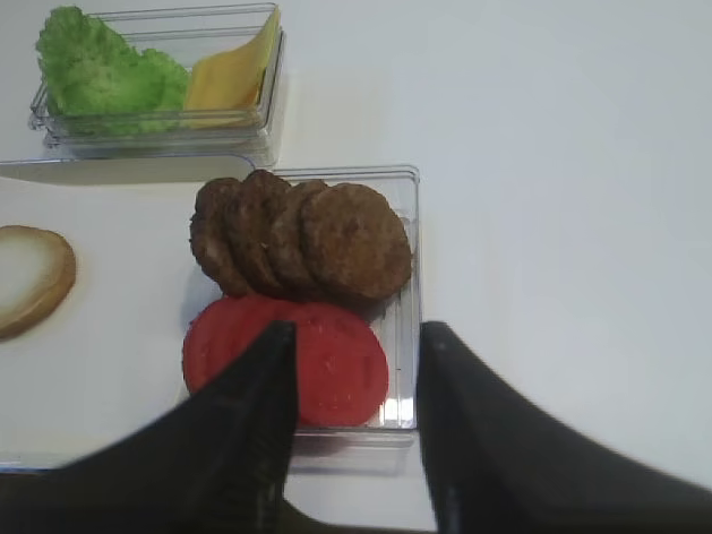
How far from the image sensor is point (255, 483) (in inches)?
3.23

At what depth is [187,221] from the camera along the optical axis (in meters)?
0.465

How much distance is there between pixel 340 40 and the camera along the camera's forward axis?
22.12 inches

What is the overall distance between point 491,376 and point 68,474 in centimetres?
6.3

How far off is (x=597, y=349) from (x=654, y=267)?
0.080 meters

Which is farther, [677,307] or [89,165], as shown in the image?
[89,165]

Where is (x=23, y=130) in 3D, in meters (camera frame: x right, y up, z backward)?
(-0.326, 0.134, -0.544)

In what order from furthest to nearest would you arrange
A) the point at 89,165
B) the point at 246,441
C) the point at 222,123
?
1. the point at 89,165
2. the point at 222,123
3. the point at 246,441

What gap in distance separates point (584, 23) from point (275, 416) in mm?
566

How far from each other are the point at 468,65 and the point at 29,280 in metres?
0.422

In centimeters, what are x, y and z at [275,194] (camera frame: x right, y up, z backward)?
(-5.7, 5.2, -39.4)

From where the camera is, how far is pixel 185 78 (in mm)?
516

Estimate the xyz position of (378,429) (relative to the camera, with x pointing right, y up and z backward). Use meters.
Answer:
(0.014, -0.100, -0.345)

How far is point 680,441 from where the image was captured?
343mm

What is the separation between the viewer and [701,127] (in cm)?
46.0

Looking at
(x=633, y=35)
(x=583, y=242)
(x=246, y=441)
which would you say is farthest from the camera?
(x=633, y=35)

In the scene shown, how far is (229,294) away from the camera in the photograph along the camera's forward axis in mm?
361

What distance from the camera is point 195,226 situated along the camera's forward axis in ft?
1.150

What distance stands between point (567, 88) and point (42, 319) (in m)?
0.481

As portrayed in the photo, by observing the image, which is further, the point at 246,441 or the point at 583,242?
the point at 583,242

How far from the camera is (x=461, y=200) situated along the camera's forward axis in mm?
448

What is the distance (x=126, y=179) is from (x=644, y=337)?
0.432 metres
